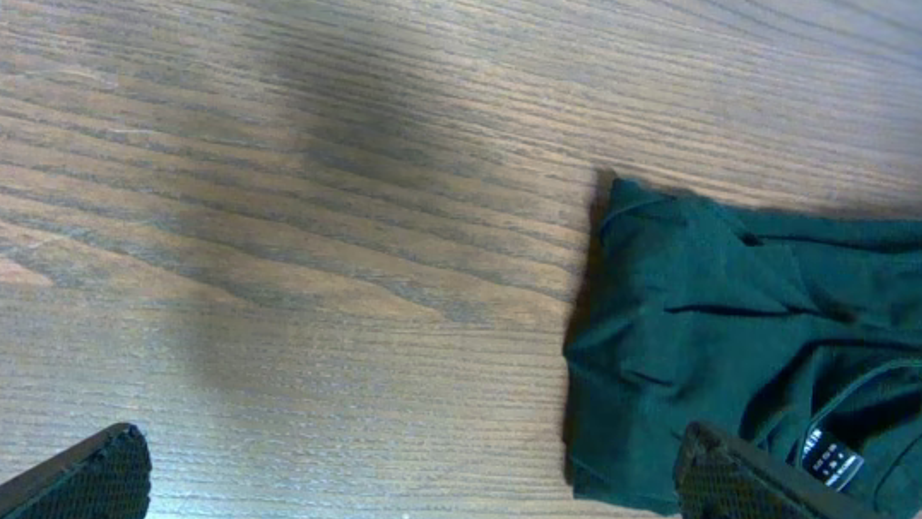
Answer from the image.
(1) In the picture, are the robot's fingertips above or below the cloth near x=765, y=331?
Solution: below
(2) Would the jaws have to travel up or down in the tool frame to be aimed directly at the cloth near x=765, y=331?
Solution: down
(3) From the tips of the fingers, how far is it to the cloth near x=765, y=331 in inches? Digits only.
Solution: 10.7
